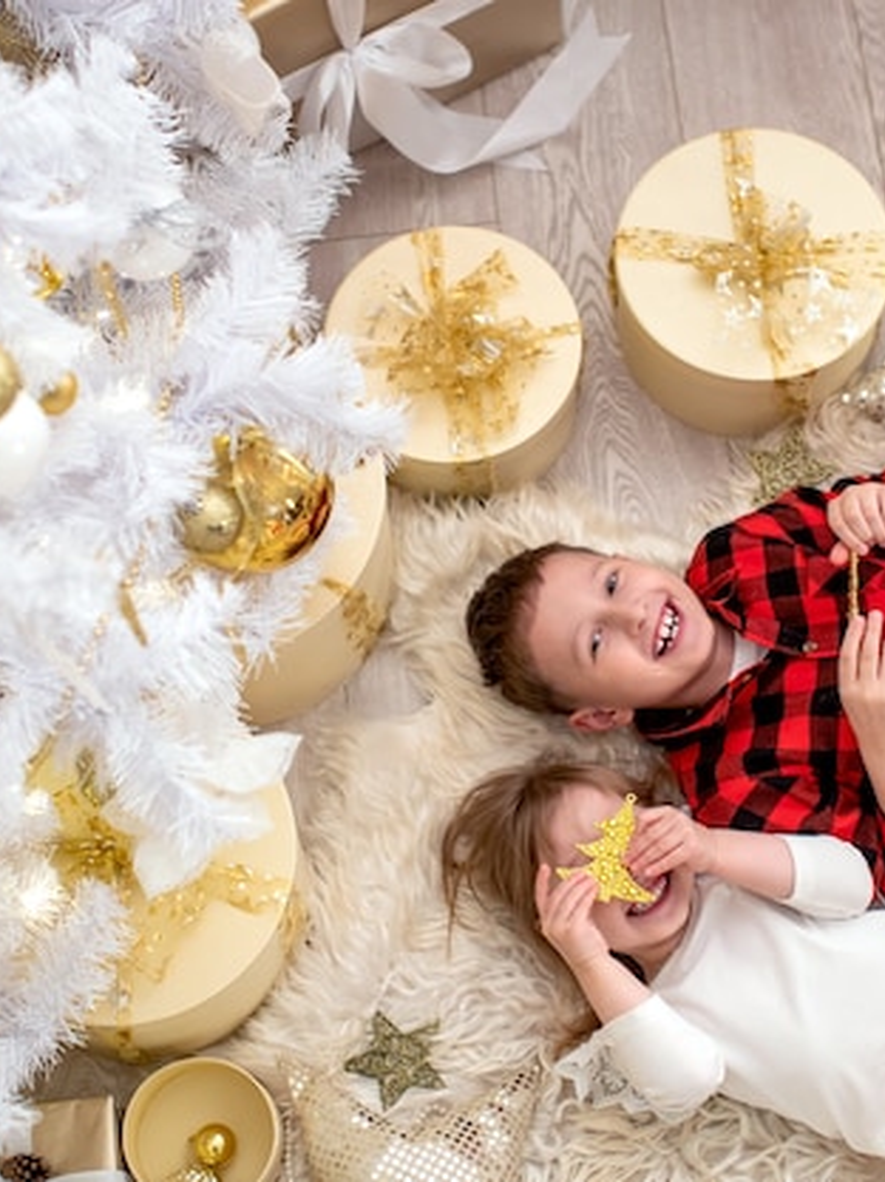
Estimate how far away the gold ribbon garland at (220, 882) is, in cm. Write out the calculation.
Endpoints: (36, 759), (161, 977)
Physical size: about 24.7 cm
Apparent size = sqrt((161 - 36)^2 + (977 - 759)^2) = 251 px
Focal length: about 1640 px
Depth = focal length * physical size / apparent size = 1640 * 24.7 / 251 = 161.4 cm
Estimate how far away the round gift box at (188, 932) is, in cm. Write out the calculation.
Endpoints: (278, 783), (161, 1054)
Physical size: about 29.5 cm
Apparent size = sqrt((278 - 161)^2 + (1054 - 783)^2) = 295 px
Depth = focal length * physical size / apparent size = 1640 * 29.5 / 295 = 164.0 cm
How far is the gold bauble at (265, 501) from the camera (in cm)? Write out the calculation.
Endpoints: (269, 436), (208, 568)
Physical size: about 12.0 cm
Apparent size = sqrt((269 - 208)^2 + (568 - 436)^2) = 145 px
Depth = focal length * physical size / apparent size = 1640 * 12.0 / 145 = 135.7 cm
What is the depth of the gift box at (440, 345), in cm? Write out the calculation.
Endpoints: (455, 226), (455, 497)
Physical size: about 29.8 cm
Apparent size = 497 - 226 = 271 px
Depth = focal length * physical size / apparent size = 1640 * 29.8 / 271 = 180.3 cm
